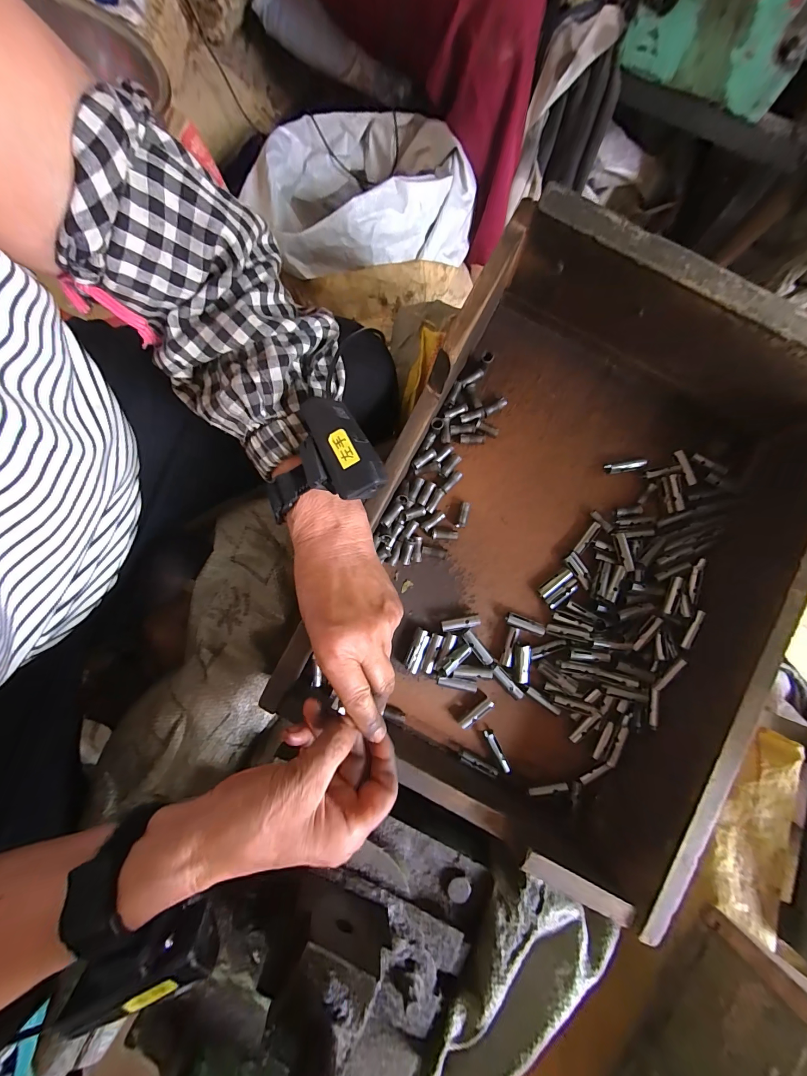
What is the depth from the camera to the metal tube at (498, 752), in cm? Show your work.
Edges: (485, 728), (508, 775)
Physical size across the line of sight ≈ 4.8 cm
Size in the image = sqrt((508 - 485)^2 + (775 - 728)^2) = 52 px
Focal length ≈ 360 px
Depth = focal length * physical size / size in the image = 360 * 4.8 / 52 = 33.2 cm
